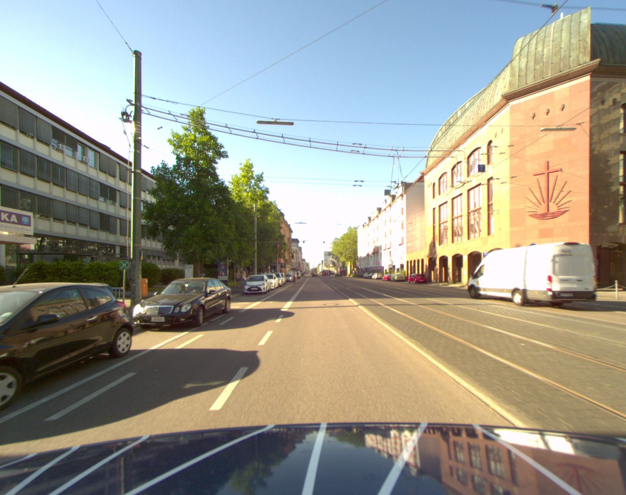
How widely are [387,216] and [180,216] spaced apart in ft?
165

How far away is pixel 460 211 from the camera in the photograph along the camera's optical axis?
112ft

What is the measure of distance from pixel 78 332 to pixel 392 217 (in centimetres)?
6233

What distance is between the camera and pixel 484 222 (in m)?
28.6

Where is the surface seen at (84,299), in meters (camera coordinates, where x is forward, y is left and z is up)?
(5.19, 3.91, -0.91)

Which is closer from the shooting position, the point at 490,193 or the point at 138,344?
the point at 138,344

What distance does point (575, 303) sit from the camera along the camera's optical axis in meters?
10.2

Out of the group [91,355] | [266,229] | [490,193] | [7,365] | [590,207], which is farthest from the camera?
[266,229]

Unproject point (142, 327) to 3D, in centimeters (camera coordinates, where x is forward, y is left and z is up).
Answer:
(819, 466, -222)

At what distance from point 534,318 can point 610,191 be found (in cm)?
1997

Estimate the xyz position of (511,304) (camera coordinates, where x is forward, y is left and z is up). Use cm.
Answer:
(1385, -976, -282)

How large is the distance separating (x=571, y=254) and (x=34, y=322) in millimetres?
14669

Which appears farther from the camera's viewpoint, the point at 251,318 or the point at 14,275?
the point at 14,275

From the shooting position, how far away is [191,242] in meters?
22.3

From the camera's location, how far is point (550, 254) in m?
11.3

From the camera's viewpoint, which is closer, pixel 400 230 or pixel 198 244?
pixel 198 244

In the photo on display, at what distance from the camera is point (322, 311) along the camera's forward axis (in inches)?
471

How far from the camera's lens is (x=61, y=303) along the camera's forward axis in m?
4.79

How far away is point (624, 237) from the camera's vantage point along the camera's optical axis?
21.0m

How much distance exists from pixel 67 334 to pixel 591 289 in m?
14.8

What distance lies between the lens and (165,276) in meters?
29.7

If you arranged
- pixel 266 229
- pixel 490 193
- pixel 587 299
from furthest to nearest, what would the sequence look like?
pixel 266 229
pixel 490 193
pixel 587 299

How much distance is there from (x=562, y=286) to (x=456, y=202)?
2701 centimetres
